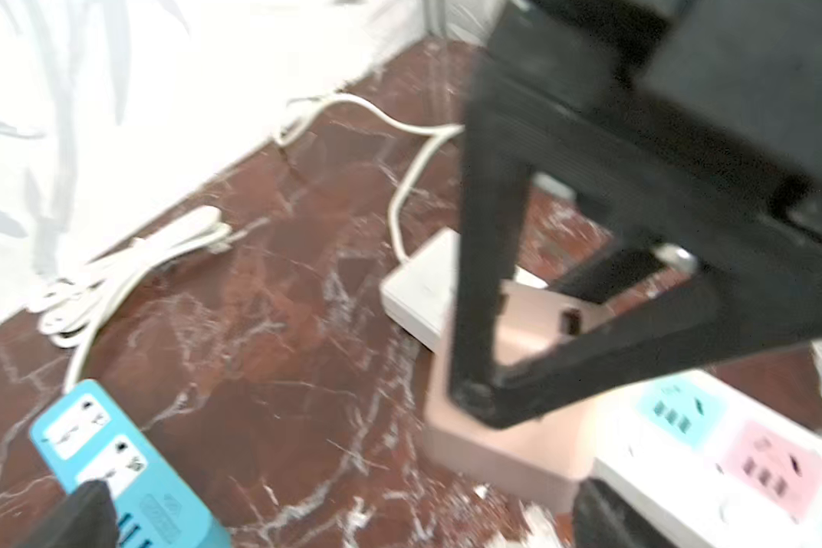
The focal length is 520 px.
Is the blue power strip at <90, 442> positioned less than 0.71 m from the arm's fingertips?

Yes

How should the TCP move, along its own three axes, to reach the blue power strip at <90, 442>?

Left 0.163 m; down 0.186 m; forward 0.178 m

